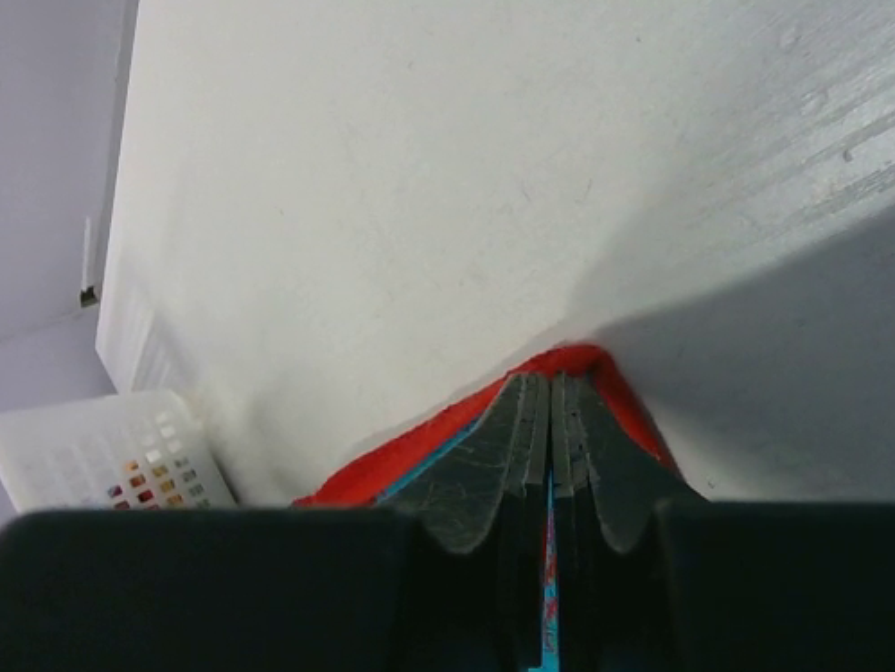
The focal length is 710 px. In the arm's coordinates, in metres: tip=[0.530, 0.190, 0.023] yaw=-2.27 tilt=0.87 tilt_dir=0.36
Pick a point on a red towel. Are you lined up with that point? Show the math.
Red towel: at (586, 362)
Going straight down, the gripper lands at: (583, 357)
Offset right in the picture ~ 0.003 m
Offset up in the picture ~ 0.001 m
Picture right, in the arm's axes = (cos(yaw), sin(yaw)) = (cos(-2.27), sin(-2.27)) = (-0.644, -0.765)
Picture up, in the arm's axes = (-sin(yaw), cos(yaw)) = (0.765, -0.644)
Move = offset right * picture right + offset up * picture up = 0.003 * (-0.644, -0.765) + 0.001 * (0.765, -0.644) = (-0.001, -0.003) m
Target = tip + move = (0.530, 0.190) + (-0.001, -0.003) = (0.529, 0.187) m
Distance to move = sqrt((-0.001)**2 + (-0.003)**2) = 0.003 m
Lined up (within 0.02 m)? 0.003 < 0.02, so yes
